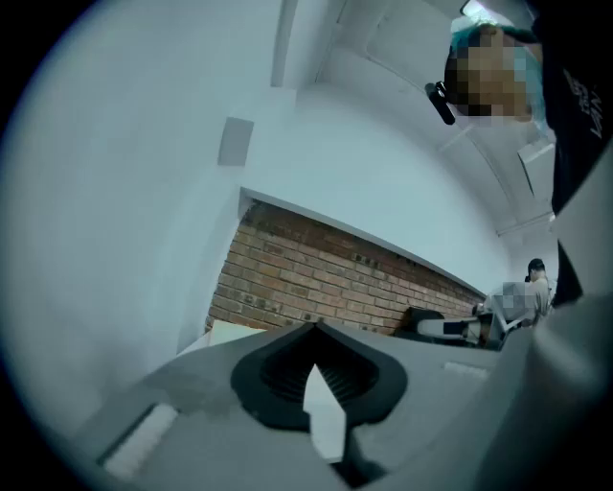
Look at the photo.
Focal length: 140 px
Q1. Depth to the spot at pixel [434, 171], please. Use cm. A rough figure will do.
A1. 107 cm

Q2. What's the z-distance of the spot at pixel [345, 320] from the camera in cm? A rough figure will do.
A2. 77 cm

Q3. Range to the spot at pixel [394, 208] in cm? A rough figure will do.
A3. 82 cm

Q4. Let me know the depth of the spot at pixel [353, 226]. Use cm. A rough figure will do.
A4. 74 cm

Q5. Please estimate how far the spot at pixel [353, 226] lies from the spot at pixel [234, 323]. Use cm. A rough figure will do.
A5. 79 cm

